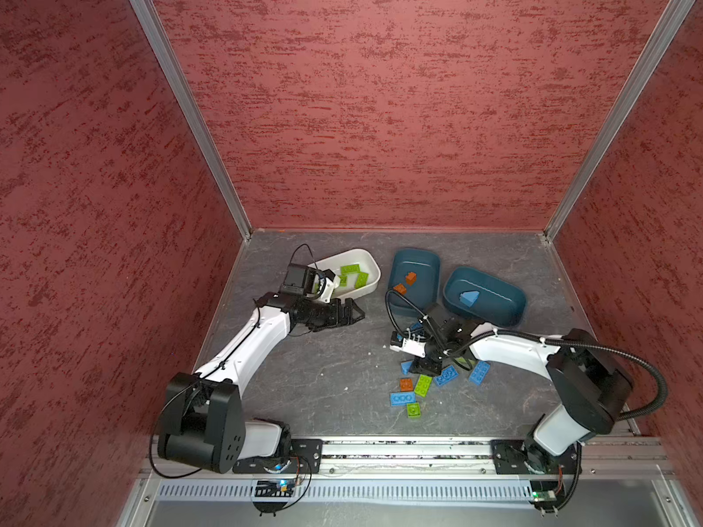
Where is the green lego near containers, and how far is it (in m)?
(348, 269), 1.124 m
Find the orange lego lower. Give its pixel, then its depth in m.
(406, 385), 0.850 m
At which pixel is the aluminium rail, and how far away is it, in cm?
(353, 458), 76.1 cm
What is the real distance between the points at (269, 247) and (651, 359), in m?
1.208
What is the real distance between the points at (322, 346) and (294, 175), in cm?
58.0
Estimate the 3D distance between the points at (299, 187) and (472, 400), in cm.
87.7
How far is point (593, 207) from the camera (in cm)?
105.0
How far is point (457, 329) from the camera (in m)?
0.685
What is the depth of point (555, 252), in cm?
126.2
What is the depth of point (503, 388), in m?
0.868
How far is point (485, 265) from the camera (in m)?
1.149
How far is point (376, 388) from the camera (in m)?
0.863
